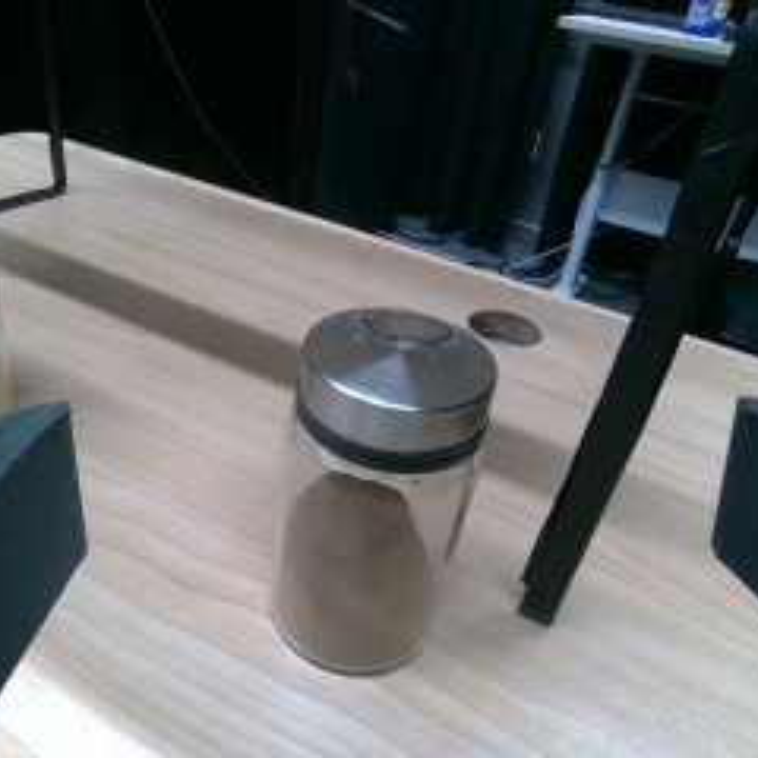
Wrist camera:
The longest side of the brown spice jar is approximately 0.12 meters.
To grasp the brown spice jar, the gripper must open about 0.06 meters.
